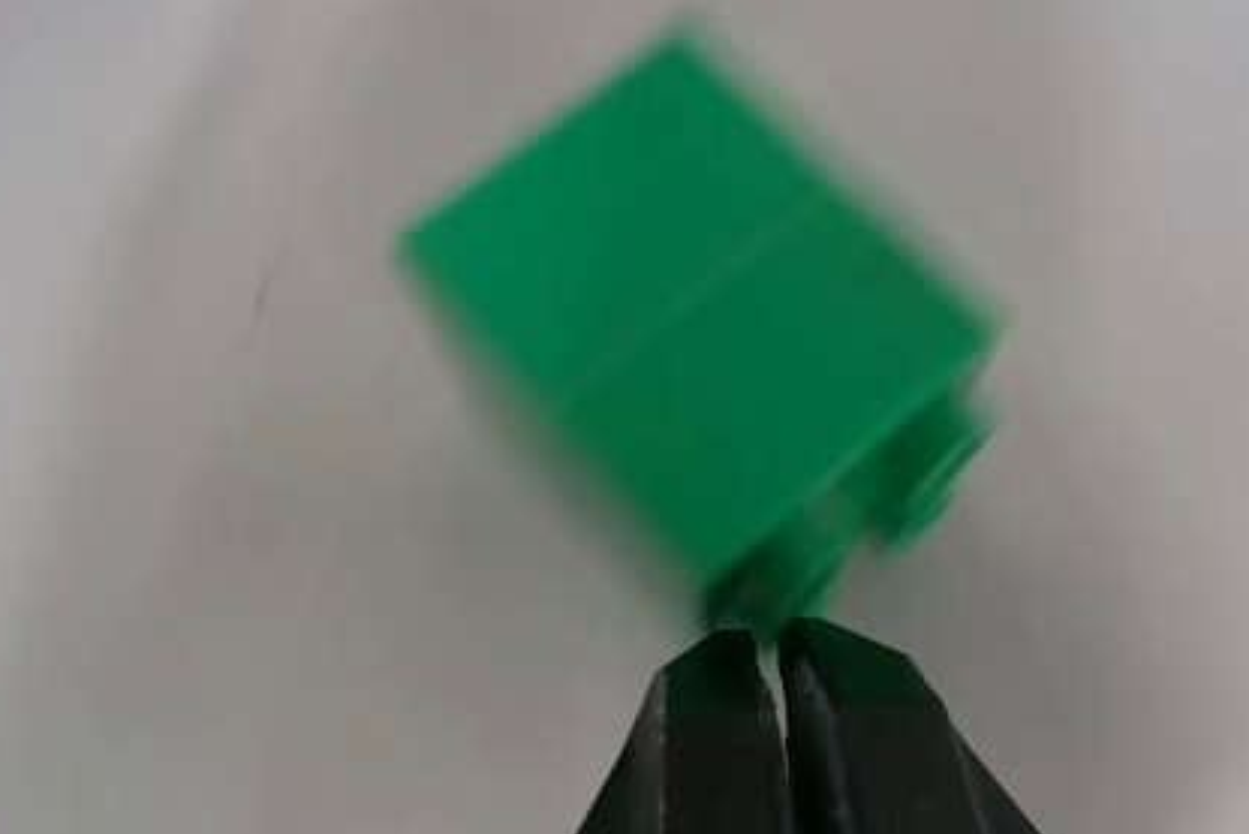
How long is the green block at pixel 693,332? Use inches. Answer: 1.9 in
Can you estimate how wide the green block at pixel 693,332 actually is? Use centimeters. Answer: 3.1 cm
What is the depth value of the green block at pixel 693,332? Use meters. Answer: 0.093 m
